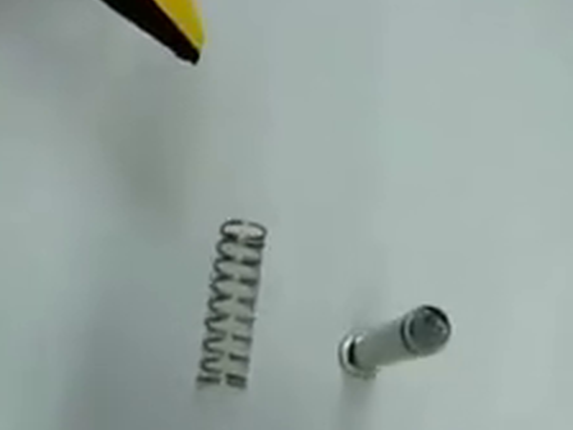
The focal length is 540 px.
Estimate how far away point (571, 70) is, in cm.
21.3
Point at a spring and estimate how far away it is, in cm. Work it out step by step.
Location: (239, 257)
Opposite edges: (221, 383), (242, 220)
Size in pixels = √((242 − 221)² + (383 − 220)²) = 164 px
True size ≈ 5.4 cm
Depth = focal length × true size / size in pixels = 540 × 5.4 / 164 = 17.8 cm
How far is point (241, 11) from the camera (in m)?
0.21
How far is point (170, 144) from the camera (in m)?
0.19
